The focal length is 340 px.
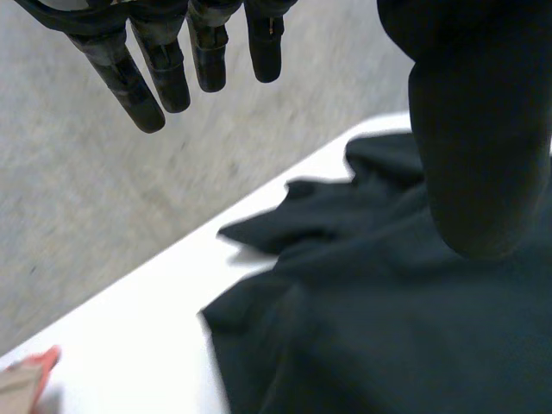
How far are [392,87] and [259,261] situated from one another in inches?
31.60

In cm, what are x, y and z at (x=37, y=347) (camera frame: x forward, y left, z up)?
(53.8, 38.4, -22.0)

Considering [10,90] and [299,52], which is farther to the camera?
[299,52]

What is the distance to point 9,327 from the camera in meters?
0.570

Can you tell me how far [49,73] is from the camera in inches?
22.15

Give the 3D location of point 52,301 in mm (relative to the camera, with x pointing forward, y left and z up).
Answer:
(599, 401, -164)

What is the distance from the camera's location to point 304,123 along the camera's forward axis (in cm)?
86.3

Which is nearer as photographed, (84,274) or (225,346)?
(225,346)

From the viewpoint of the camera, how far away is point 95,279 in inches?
24.88

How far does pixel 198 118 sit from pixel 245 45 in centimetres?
20.3

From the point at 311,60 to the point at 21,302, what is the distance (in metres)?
0.804

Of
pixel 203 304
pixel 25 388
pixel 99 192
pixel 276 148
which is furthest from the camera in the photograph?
pixel 276 148

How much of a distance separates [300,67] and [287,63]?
0.040 metres

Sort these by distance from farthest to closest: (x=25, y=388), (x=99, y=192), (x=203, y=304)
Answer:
(x=99, y=192) > (x=203, y=304) > (x=25, y=388)

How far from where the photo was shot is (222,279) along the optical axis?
486 millimetres

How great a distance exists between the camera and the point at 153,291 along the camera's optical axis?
0.543 m

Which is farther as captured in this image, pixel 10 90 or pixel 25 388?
pixel 10 90

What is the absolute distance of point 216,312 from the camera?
1.169 feet

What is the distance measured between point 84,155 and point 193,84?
255 millimetres

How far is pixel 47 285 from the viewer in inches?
23.38

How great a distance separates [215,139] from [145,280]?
0.327m

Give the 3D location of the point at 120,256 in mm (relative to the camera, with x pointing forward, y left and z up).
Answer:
(652, 303, -90)

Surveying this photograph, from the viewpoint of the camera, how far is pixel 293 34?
819mm
